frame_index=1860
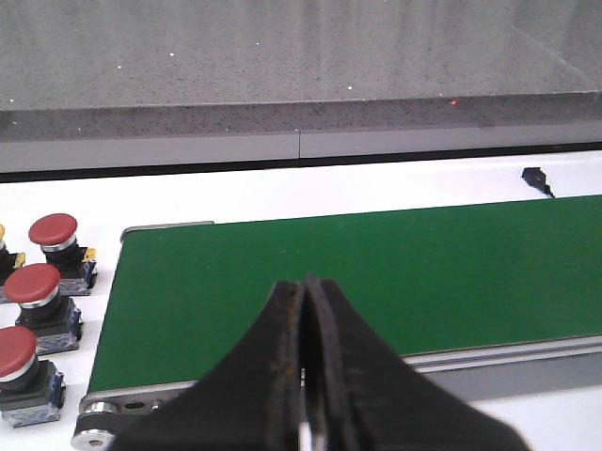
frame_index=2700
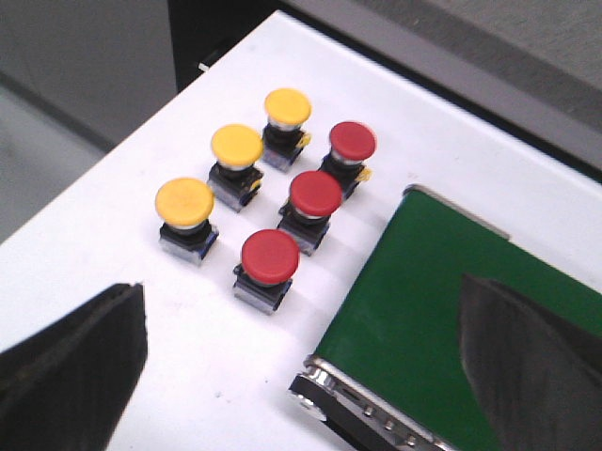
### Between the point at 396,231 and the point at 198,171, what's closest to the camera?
Comparing the point at 396,231 with the point at 198,171, the nearer to the camera is the point at 396,231.

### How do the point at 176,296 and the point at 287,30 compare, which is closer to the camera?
Comparing how far the point at 176,296 and the point at 287,30 are from the camera, the nearer is the point at 176,296.

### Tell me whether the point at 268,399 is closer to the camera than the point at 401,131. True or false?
true

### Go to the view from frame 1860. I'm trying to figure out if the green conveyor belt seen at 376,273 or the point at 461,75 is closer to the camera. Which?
Between the green conveyor belt seen at 376,273 and the point at 461,75, the lens is nearest to the green conveyor belt seen at 376,273.

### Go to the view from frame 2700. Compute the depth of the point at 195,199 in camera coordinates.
The point at 195,199 has a depth from the camera of 0.309 m.

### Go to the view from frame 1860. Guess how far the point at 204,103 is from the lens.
The depth at the point at 204,103 is 0.531 m.

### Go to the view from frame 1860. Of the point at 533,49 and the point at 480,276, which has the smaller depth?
Comparing the point at 533,49 with the point at 480,276, the nearer to the camera is the point at 480,276.

